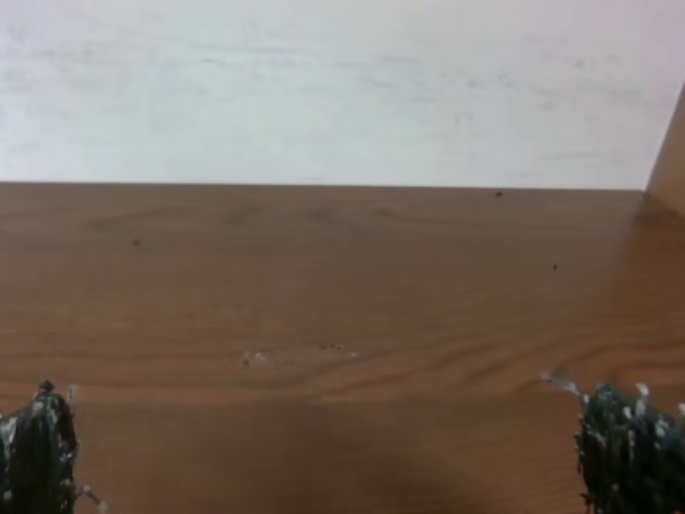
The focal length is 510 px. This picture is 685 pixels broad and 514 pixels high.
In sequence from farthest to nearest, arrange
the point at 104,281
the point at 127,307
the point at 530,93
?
the point at 530,93 > the point at 104,281 > the point at 127,307

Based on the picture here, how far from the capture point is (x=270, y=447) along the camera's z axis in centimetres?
29.3

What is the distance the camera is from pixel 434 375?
0.358 metres

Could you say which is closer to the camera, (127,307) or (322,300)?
(127,307)

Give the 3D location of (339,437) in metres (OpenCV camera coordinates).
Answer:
(-0.002, 0.108, 0.304)

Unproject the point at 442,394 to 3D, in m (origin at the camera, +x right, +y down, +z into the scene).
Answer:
(0.067, 0.091, 0.343)

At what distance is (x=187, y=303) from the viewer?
0.400 m

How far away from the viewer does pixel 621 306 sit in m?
0.457

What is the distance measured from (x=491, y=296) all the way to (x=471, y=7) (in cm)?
31.7

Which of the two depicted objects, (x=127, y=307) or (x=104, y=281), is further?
(x=104, y=281)

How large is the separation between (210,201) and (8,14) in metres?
0.264

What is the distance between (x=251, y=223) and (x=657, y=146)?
53.2cm

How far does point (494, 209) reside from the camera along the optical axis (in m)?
0.613

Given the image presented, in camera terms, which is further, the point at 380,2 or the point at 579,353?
the point at 380,2

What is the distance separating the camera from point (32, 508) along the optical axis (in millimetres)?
83

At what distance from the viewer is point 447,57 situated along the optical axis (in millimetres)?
568

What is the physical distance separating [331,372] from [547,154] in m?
0.452

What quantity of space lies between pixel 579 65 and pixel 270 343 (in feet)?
1.612

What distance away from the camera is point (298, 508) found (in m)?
0.263

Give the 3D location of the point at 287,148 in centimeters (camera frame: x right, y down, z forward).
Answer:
(-6.4, -12.7, 59.0)

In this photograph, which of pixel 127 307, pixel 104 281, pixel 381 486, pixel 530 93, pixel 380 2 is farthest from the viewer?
pixel 530 93

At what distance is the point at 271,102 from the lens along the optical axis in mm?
561
